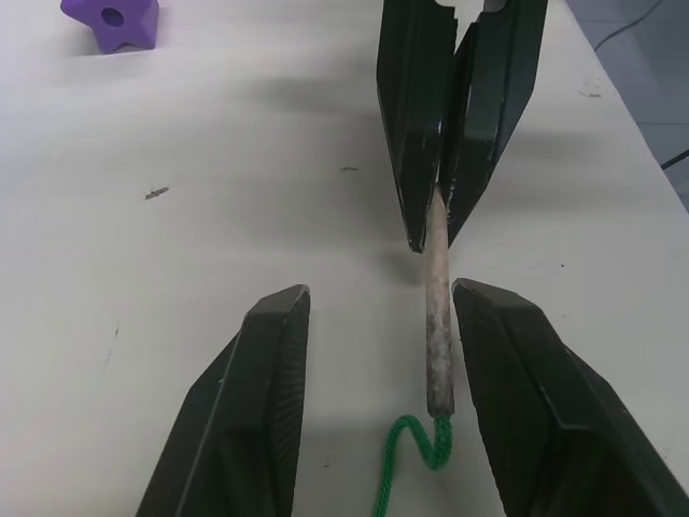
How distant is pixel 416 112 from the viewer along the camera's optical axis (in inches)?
3.49

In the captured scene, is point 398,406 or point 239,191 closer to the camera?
point 398,406

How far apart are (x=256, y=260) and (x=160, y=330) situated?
0.101 feet

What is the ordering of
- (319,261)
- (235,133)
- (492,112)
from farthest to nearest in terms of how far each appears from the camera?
(235,133) → (319,261) → (492,112)

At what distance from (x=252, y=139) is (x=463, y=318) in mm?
93

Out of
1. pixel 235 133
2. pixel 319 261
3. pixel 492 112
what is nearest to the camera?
pixel 492 112

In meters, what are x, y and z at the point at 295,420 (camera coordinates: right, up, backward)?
(-0.009, -0.030, -0.078)

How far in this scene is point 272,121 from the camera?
0.486ft

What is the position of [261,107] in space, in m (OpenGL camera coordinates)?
(-0.030, 0.054, -0.152)

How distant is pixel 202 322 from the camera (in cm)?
10.9

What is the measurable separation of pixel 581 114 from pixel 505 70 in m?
0.077

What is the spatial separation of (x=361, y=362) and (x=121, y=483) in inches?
2.30

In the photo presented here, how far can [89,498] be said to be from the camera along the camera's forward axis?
89mm

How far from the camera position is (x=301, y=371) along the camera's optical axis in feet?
0.284

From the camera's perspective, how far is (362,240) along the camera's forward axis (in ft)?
0.397

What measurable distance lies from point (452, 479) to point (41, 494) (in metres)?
0.088

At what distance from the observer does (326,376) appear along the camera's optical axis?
101 millimetres

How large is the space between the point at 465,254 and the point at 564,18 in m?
0.131

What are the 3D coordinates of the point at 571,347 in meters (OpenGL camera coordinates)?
(0.056, -0.022, -0.104)

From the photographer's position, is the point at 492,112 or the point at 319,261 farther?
the point at 319,261

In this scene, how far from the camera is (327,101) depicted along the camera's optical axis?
152 millimetres

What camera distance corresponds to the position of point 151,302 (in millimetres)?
113

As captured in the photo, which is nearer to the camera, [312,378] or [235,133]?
[312,378]
